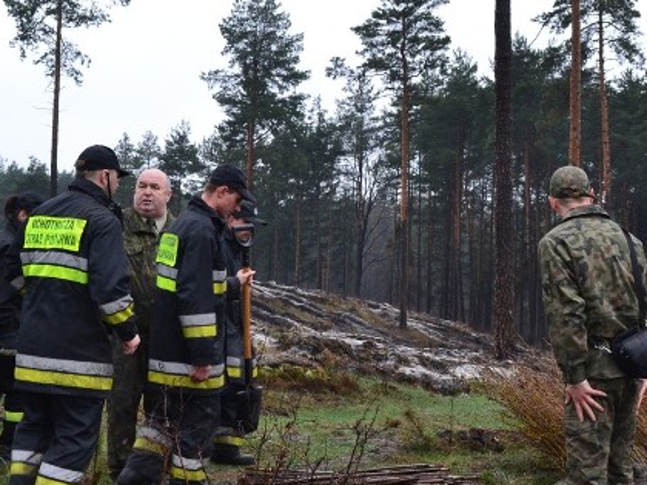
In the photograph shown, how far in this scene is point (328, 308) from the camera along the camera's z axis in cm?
3264

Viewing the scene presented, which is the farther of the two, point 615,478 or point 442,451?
point 442,451

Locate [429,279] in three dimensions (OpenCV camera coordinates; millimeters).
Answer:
(5727, 2005, 47719)

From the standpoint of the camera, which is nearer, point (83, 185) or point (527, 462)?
point (83, 185)

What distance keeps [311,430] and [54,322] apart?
480 centimetres

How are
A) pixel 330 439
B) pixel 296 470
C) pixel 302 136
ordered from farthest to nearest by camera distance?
pixel 302 136 → pixel 330 439 → pixel 296 470

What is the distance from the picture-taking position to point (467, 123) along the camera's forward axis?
42243 millimetres

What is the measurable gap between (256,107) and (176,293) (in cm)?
3032

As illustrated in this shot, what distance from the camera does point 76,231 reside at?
471 cm

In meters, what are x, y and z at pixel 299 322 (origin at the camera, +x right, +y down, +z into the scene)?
(-0.73, 2.52, 27.92)

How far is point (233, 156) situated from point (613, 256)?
36785 mm

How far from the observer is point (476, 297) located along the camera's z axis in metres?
45.2

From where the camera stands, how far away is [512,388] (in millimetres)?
7501

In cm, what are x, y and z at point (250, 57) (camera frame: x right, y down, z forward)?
(-296, -755, 3671)

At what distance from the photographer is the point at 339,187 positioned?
59.4 m

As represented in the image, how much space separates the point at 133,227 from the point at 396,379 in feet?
30.5

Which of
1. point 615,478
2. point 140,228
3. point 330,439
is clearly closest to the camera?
point 615,478

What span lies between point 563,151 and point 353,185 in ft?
65.5

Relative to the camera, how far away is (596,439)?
4291 mm

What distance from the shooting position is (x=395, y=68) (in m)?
34.0

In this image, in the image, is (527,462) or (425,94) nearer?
(527,462)

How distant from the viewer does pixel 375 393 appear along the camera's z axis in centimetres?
1345

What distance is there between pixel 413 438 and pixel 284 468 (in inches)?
112
